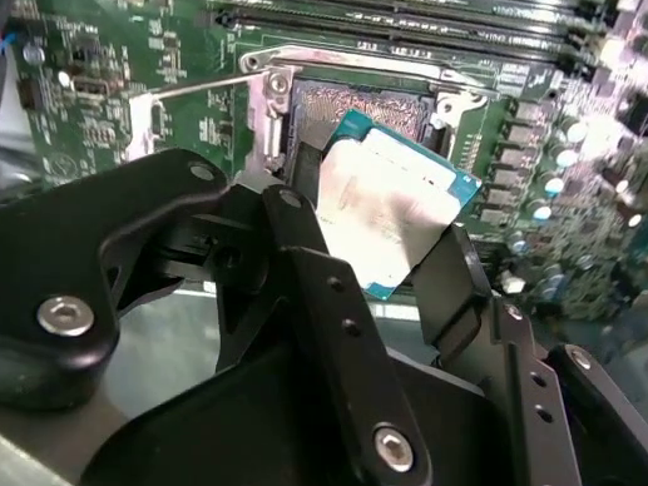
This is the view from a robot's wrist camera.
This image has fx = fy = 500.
(1) For the spot at x=335, y=330 and the spot at x=609, y=297, whose distance to the camera is larger?
Solution: spot at x=609, y=297
(2) Depth estimate for the spot at x=141, y=312, please. I need it in cm.
Solution: 24.9
(3) Is the spot at x=163, y=432 more distant from the camera than 10 cm? Return a boolean.
Solution: False
